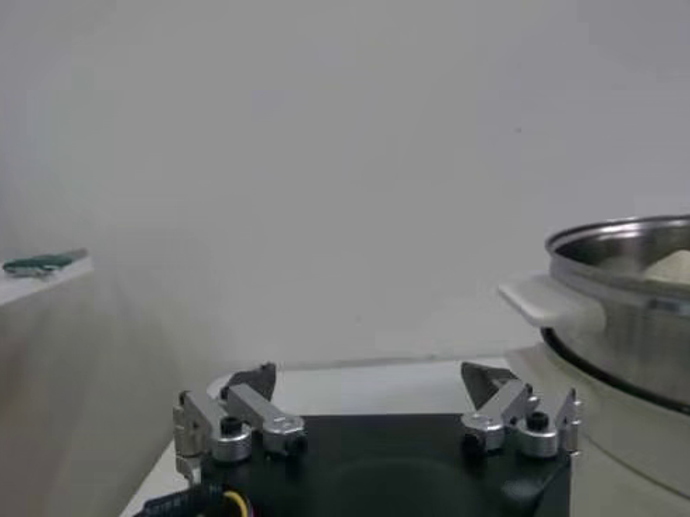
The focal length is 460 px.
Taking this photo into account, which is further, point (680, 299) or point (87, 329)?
point (87, 329)

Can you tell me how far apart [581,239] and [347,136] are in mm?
341

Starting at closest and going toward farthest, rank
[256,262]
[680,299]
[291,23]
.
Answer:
1. [680,299]
2. [291,23]
3. [256,262]

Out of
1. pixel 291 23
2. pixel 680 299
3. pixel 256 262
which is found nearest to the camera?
pixel 680 299

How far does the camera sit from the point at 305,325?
0.695 metres

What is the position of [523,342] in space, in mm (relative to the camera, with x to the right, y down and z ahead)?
(266, 124, 683)

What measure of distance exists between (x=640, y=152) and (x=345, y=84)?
0.412m

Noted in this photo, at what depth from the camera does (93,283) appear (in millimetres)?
699

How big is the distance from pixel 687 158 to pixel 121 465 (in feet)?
3.203

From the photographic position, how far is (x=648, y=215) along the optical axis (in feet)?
2.097

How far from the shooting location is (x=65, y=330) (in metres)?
0.716

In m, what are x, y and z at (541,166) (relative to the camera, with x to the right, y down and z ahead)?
(0.271, -0.126, 0.633)

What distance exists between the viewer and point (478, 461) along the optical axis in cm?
14.4

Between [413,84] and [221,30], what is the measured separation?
0.269m

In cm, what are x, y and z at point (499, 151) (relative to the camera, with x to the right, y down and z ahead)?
(21.2, -14.7, 63.1)

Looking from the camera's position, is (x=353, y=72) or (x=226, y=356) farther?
(x=226, y=356)

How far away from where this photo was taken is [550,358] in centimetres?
33.9

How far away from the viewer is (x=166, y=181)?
0.663m

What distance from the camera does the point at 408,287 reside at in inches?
26.59

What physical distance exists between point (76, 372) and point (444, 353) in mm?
580

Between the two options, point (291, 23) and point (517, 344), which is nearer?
point (291, 23)

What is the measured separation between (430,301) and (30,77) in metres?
0.650

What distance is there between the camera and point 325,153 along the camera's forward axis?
2.113ft
